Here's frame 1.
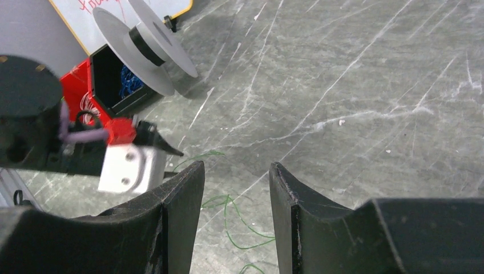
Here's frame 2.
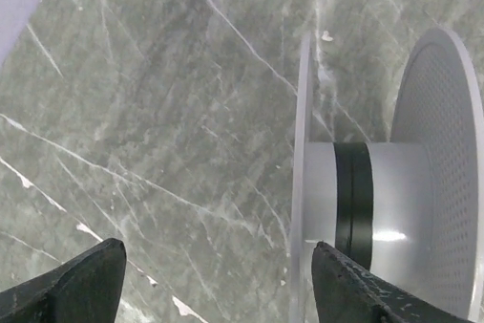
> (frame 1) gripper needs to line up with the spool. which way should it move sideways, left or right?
left
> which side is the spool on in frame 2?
right
